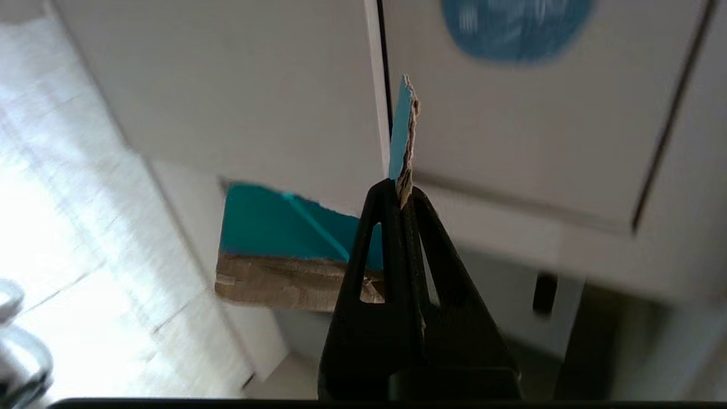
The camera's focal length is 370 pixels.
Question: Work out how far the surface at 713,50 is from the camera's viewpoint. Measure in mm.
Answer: The surface at 713,50 sits about 161 mm away.

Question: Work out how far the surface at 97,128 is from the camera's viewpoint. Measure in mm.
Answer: The surface at 97,128 sits about 593 mm away.

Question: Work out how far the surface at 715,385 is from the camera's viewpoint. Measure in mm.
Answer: The surface at 715,385 sits about 254 mm away.

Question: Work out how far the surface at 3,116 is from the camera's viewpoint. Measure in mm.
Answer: The surface at 3,116 sits about 502 mm away.

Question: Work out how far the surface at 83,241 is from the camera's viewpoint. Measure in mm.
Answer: The surface at 83,241 sits about 611 mm away.

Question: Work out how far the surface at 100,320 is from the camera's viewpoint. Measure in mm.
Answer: The surface at 100,320 sits about 662 mm away.

